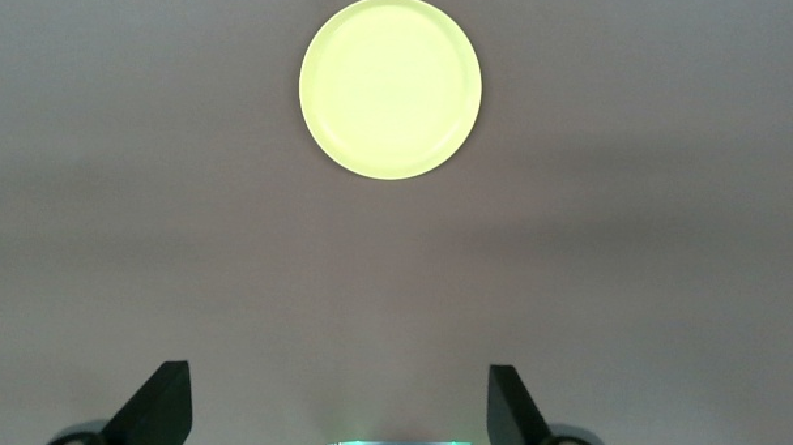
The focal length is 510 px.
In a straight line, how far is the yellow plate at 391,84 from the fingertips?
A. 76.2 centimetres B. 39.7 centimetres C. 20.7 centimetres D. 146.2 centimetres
B
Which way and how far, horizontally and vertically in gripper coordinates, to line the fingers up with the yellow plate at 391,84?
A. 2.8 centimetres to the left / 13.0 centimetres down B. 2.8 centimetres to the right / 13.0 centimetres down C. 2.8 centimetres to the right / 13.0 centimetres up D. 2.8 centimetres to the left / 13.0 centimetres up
C
